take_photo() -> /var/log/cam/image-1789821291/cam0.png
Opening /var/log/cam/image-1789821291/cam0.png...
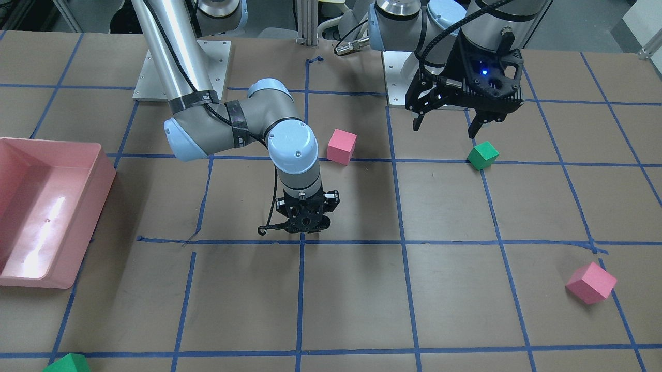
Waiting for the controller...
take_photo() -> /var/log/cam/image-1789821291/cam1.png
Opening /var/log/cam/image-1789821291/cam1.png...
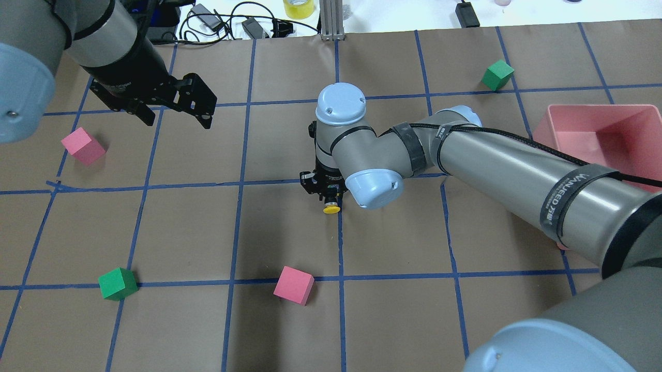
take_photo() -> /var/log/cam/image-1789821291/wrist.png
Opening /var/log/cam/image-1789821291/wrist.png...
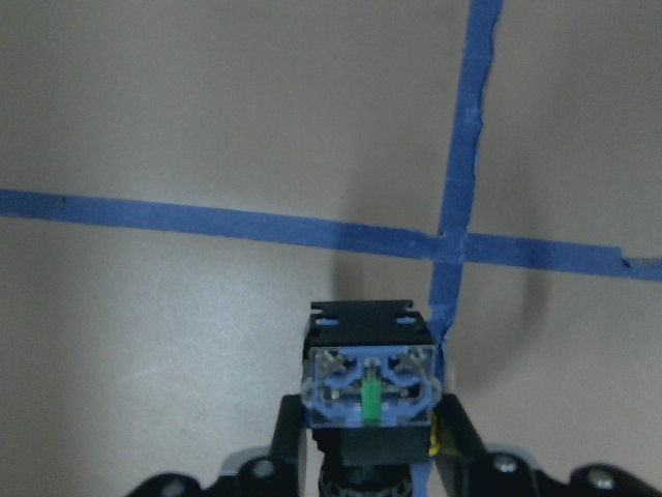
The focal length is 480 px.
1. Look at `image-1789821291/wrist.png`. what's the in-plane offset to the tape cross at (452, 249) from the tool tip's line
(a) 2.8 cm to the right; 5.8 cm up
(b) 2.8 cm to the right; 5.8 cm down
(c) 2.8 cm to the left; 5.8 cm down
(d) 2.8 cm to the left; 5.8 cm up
a
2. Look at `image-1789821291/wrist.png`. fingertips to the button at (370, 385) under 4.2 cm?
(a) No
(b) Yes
b
